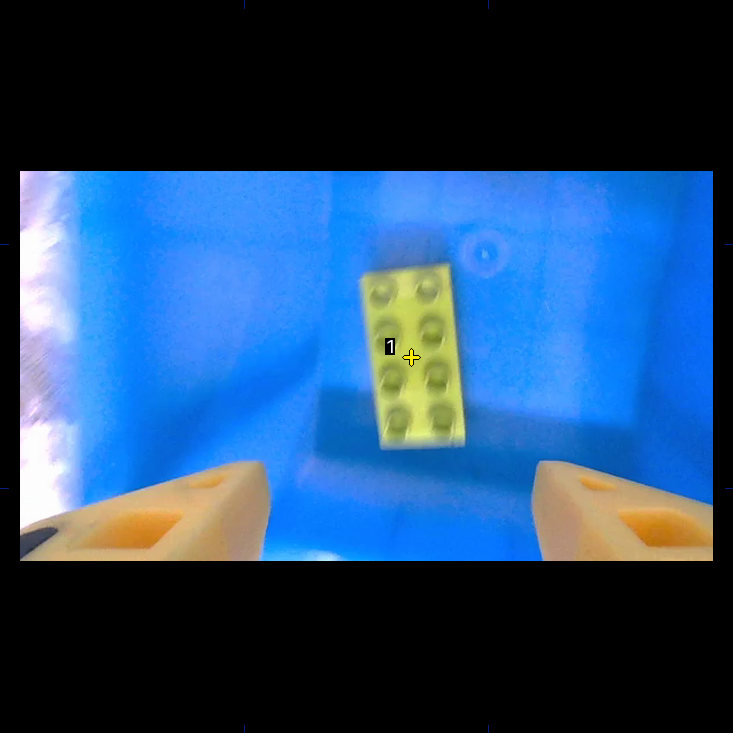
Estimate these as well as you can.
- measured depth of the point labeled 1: 161 mm
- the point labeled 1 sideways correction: right: 4 mm
